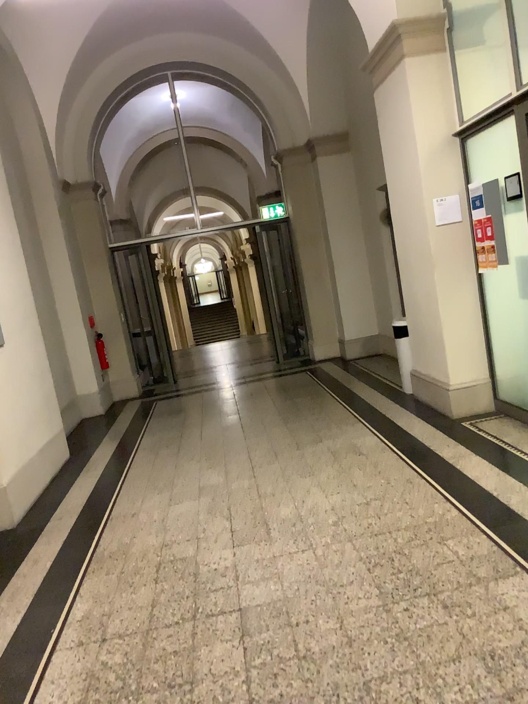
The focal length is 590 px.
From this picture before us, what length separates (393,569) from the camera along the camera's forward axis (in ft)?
8.64

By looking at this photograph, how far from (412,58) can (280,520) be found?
3478mm

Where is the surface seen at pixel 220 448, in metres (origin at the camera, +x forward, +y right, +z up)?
(4.95, -0.36, -0.88)

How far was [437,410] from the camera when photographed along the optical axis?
495cm

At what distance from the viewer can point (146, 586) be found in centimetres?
289

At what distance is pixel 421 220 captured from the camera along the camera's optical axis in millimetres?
4609

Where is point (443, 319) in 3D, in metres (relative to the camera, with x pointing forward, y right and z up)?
(4.68, 1.44, 0.20)

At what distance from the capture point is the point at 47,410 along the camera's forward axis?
4.98m

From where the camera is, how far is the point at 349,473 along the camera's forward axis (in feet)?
12.8

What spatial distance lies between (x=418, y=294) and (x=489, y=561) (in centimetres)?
271

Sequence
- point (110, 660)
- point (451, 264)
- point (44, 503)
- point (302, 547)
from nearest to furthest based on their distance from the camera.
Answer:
point (110, 660) < point (302, 547) < point (44, 503) < point (451, 264)

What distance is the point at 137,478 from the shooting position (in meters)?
4.51

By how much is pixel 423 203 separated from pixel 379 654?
3420 mm

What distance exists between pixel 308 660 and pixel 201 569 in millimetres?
949

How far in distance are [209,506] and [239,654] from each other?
1550 millimetres

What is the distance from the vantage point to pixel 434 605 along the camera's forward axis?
2.32 metres

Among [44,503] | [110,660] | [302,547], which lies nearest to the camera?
[110,660]

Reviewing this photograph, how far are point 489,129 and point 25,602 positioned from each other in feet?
13.1

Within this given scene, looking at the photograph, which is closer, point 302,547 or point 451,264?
point 302,547

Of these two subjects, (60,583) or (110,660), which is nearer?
(110,660)

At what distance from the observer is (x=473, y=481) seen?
11.2 ft

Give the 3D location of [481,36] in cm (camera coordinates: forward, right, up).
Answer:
(428, 160, 226)
